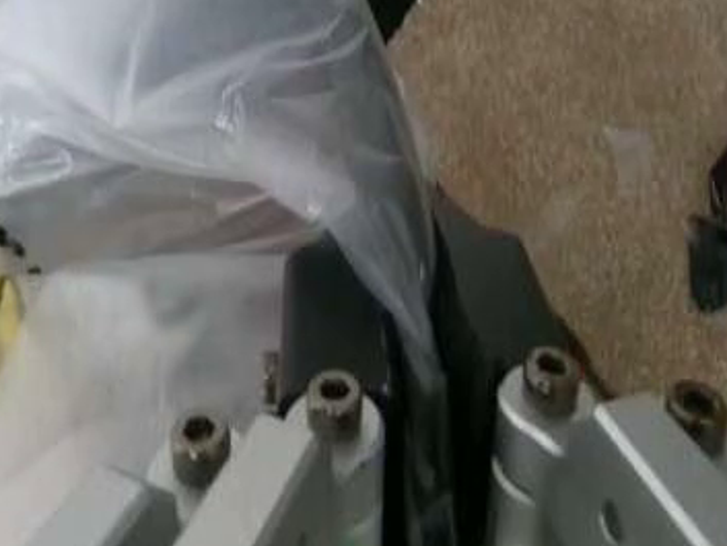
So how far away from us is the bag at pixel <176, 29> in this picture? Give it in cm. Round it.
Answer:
12
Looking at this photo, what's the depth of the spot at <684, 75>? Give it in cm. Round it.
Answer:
39
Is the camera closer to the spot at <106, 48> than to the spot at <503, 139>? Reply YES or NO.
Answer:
YES
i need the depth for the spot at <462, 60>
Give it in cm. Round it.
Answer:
48
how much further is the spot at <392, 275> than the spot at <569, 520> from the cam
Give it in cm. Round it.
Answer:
2
